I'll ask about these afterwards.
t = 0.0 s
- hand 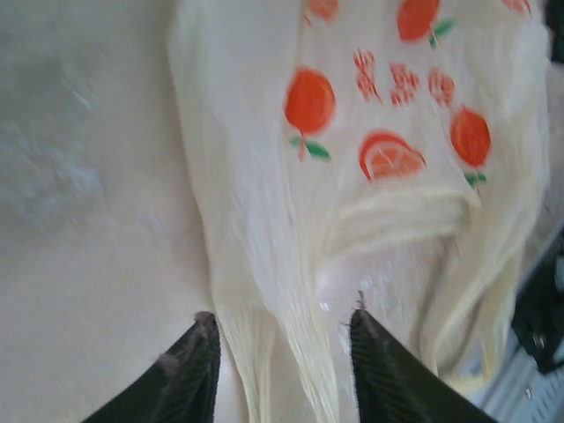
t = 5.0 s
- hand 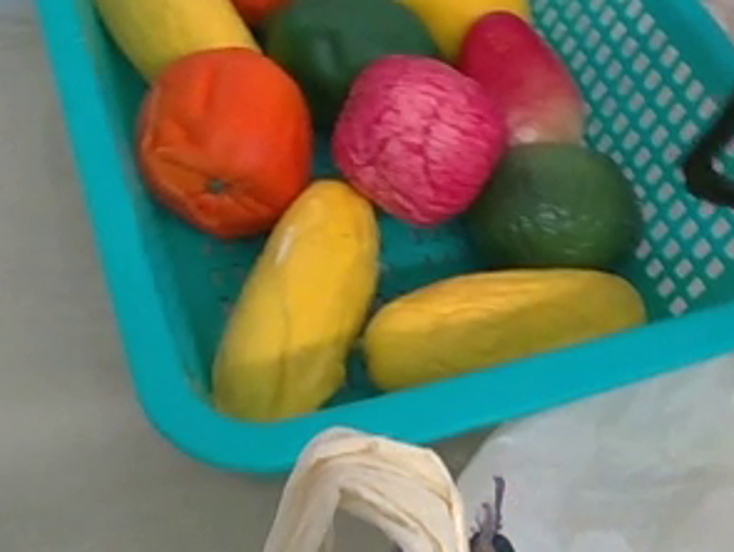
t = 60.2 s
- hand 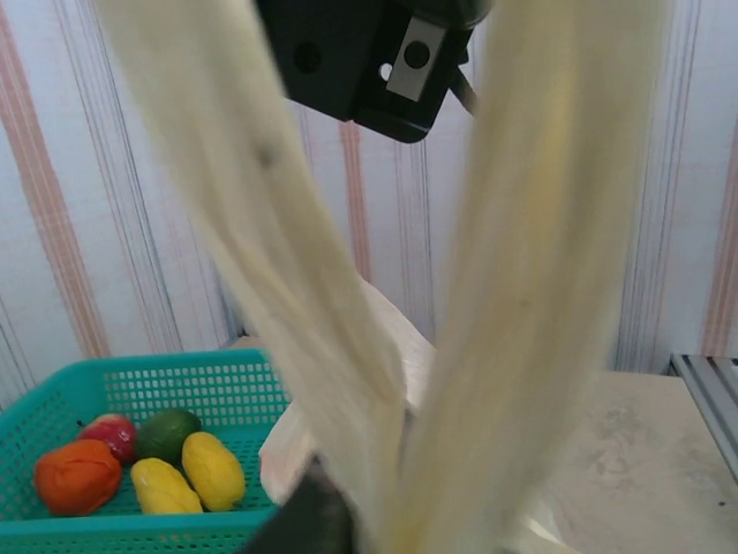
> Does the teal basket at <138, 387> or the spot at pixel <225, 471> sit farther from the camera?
teal basket at <138, 387>
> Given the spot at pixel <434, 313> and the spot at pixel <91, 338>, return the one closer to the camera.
spot at pixel <91, 338>
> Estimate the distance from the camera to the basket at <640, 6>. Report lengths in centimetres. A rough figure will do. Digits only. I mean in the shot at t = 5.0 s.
42
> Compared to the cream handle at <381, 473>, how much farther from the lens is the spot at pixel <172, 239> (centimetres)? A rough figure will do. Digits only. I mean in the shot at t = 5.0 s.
32
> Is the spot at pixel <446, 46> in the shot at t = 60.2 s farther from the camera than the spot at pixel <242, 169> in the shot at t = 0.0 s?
No.
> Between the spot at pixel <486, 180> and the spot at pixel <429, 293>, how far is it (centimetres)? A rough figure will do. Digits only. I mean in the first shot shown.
12
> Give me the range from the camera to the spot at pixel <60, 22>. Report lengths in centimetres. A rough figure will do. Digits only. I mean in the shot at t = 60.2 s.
55
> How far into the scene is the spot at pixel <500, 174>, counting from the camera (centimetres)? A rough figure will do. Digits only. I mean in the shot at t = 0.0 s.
31
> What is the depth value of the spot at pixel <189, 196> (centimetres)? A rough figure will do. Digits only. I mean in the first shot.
21
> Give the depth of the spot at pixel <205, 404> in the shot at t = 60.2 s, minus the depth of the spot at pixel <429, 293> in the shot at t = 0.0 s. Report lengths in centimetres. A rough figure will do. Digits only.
28
